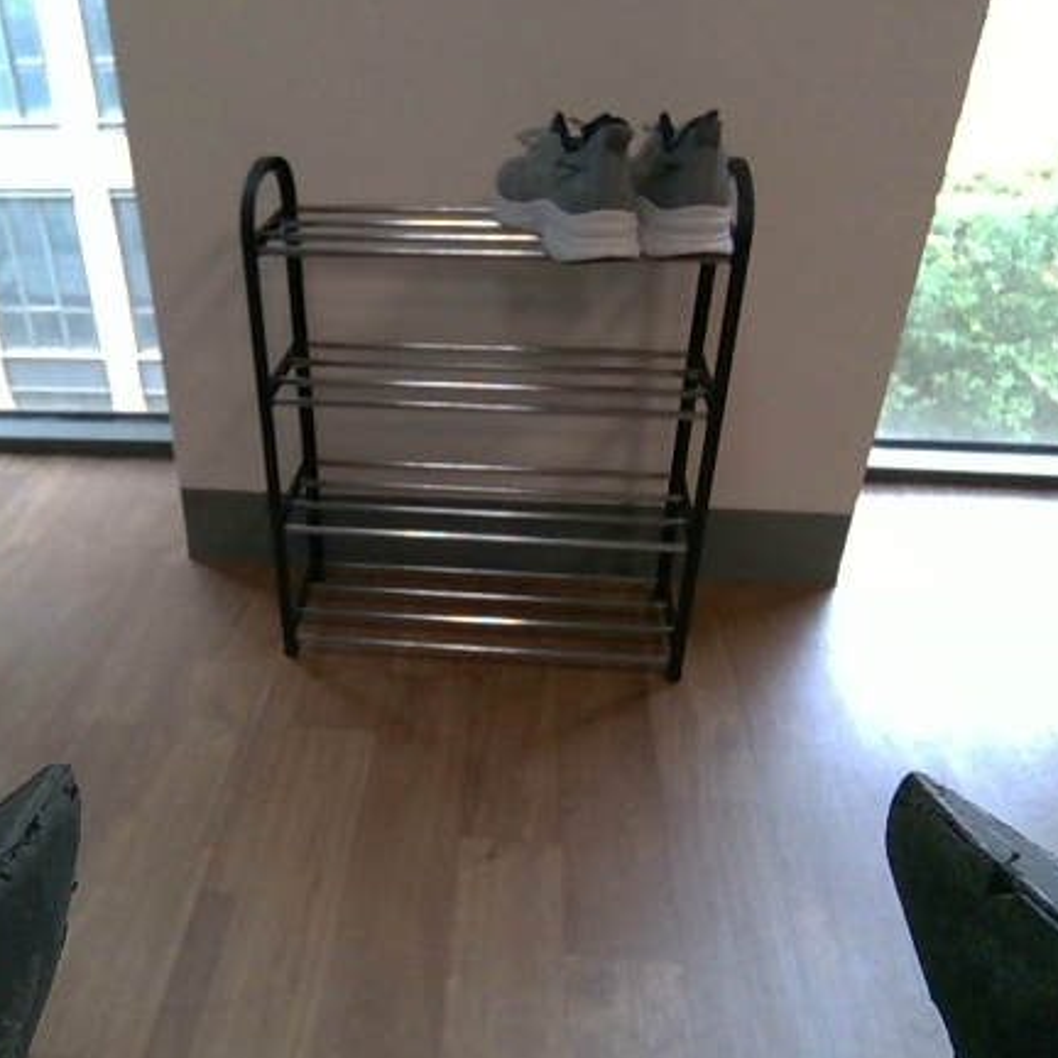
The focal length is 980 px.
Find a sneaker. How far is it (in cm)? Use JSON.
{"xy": [564, 189], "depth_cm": 94.9}
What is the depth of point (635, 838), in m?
0.951
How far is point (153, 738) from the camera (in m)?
1.061
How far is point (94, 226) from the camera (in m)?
1.707
